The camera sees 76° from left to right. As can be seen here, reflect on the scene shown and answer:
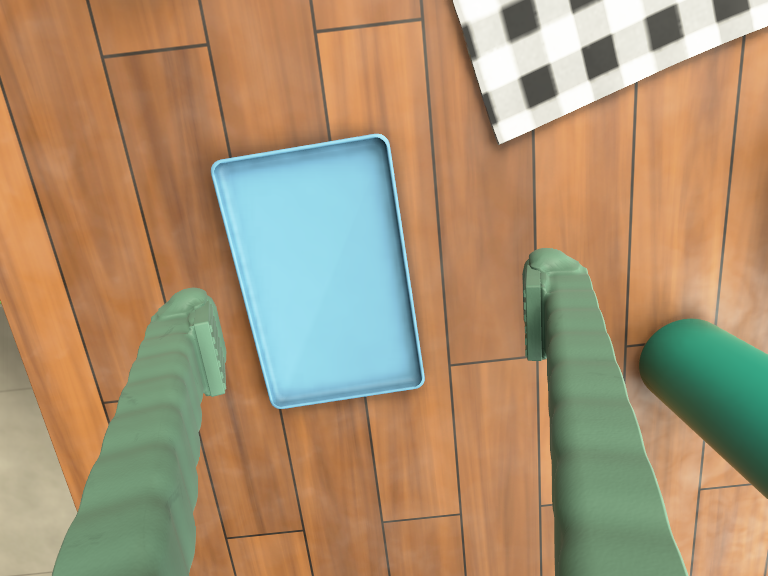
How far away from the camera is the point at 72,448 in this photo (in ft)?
1.52

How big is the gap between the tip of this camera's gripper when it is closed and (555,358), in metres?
0.11

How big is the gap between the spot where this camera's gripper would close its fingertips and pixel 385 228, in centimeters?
18.0

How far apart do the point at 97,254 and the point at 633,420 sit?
426mm

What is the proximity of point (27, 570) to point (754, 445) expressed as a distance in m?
1.87

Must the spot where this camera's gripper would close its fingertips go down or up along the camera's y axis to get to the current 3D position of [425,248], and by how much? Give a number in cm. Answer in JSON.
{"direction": "up", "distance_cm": 4.3}

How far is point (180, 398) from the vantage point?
0.14 metres

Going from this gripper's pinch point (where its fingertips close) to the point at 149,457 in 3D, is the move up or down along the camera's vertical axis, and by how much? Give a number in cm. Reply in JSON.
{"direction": "down", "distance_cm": 2.9}

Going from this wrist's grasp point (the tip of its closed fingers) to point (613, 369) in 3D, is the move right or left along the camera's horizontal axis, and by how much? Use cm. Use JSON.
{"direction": "right", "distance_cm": 6.5}

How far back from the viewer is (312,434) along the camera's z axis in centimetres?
46.4

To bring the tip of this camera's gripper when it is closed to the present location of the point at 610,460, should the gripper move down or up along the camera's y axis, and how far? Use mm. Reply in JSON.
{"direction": "down", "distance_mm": 23}

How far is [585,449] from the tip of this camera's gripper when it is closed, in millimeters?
145

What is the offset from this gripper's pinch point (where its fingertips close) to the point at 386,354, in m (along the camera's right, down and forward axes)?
(0.008, 0.050, 0.204)

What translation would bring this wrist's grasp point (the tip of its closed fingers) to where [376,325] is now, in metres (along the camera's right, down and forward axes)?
(-0.001, 0.023, 0.196)

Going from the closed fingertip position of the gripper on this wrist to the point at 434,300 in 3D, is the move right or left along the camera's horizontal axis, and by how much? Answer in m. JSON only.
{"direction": "right", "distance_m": 0.050}

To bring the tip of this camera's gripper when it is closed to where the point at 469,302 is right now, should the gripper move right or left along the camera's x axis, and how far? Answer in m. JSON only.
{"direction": "right", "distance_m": 0.081}

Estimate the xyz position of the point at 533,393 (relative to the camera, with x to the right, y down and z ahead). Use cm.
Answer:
(13.9, 9.8, 45.5)

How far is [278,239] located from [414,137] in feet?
0.45

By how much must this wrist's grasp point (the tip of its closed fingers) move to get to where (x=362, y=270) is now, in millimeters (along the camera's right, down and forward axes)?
(-12, -24, 180)

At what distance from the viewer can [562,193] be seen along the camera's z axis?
1.315ft
